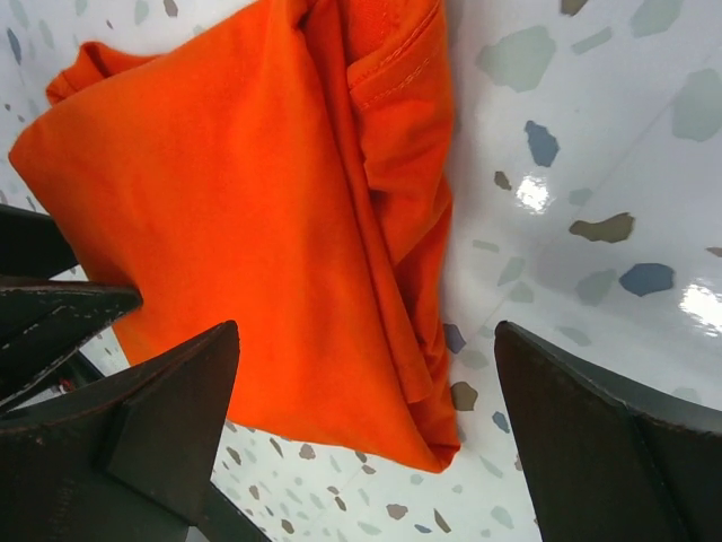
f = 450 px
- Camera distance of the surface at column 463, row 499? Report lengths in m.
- approx. 0.244 meters
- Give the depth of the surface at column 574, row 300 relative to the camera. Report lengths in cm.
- approx. 16.3 centimeters
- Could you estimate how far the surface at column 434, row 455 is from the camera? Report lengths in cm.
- approx. 21.0 centimeters
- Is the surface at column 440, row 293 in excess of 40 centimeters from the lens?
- no
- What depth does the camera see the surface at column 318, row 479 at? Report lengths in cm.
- approx. 31.8 centimeters
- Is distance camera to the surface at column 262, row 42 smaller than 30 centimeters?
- yes
